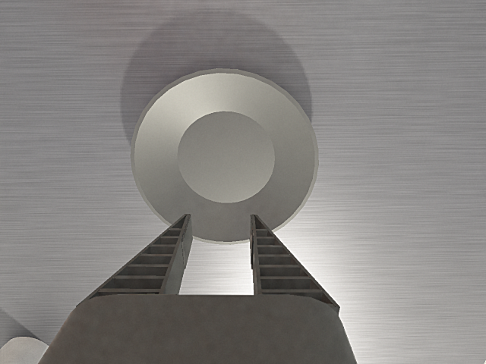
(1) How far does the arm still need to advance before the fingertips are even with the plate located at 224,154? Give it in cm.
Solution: 8.9 centimeters.
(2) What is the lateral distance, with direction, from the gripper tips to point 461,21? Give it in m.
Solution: Right: 0.166 meters.
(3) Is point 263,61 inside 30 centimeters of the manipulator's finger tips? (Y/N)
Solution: Y.
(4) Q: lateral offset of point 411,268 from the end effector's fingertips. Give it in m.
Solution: Right: 0.185 meters.
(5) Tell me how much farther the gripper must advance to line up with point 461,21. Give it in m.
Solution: 0.093 meters.
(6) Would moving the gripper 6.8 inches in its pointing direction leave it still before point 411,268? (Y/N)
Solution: N.
